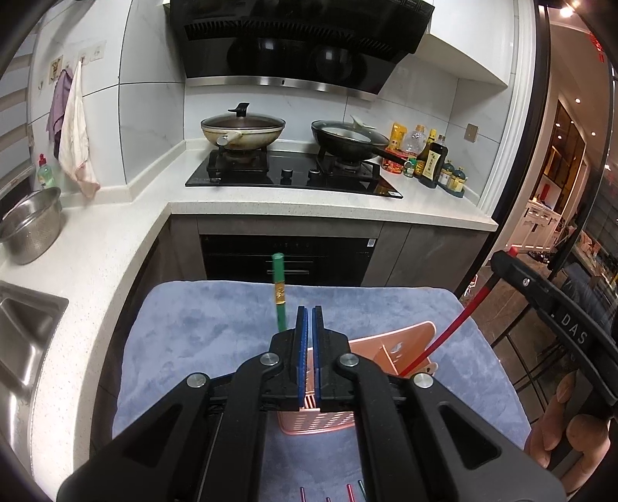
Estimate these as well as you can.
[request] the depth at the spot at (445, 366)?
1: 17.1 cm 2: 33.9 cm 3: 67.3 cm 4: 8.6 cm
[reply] 2
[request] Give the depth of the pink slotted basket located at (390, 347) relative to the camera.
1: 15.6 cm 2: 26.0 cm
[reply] 2
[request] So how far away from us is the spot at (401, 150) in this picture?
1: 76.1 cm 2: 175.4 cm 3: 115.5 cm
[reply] 3
